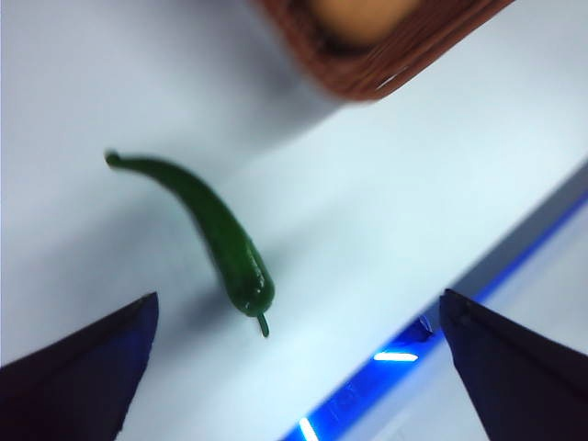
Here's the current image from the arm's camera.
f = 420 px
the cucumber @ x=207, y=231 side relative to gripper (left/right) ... left
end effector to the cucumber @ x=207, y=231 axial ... 6.0 inches
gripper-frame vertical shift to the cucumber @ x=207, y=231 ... 1.4 inches down
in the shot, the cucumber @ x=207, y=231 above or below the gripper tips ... above
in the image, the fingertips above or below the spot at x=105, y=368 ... above
